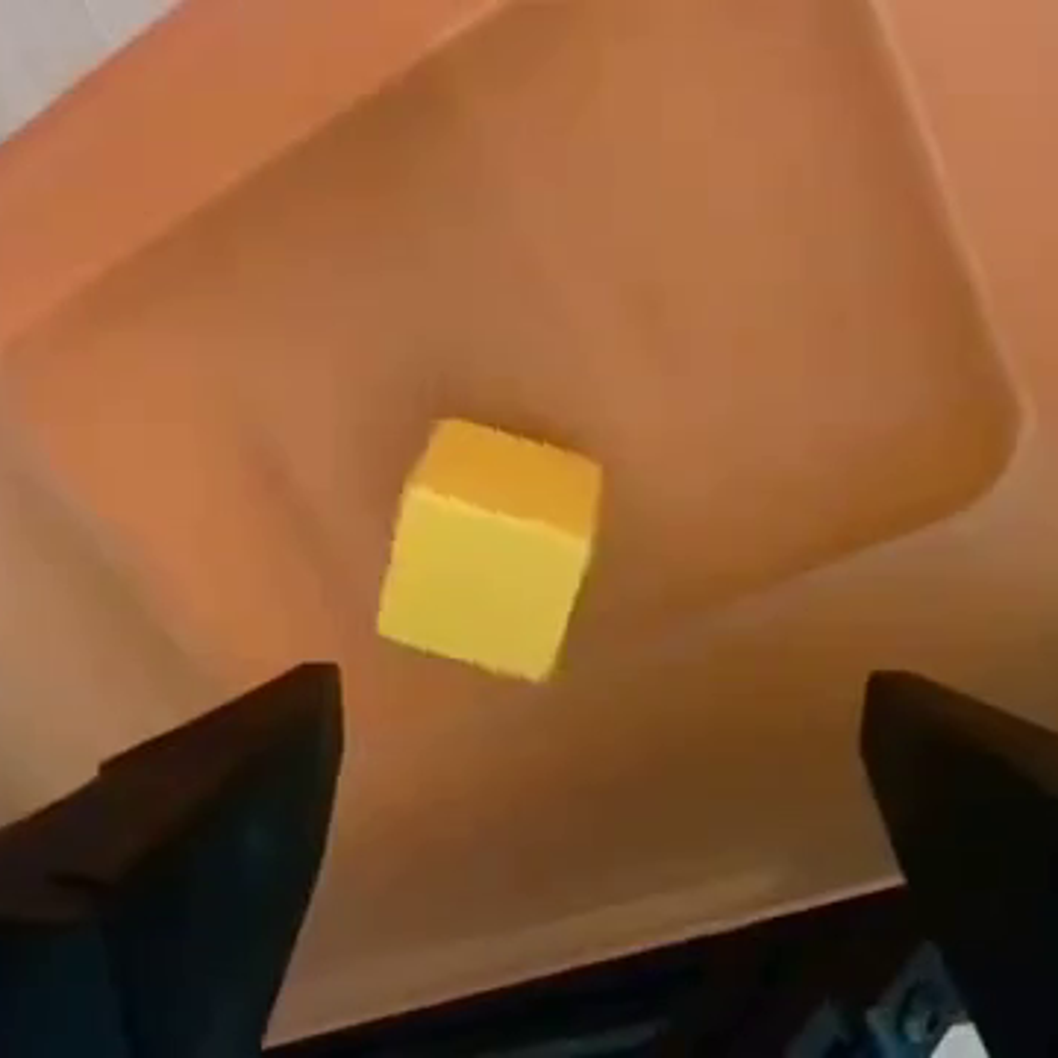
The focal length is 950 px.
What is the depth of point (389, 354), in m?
0.172
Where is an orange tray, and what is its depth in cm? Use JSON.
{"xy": [765, 245], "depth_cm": 15.4}
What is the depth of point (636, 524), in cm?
18.1
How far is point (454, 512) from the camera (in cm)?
14.7
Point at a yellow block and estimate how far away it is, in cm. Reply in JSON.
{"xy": [498, 518], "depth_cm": 14.5}
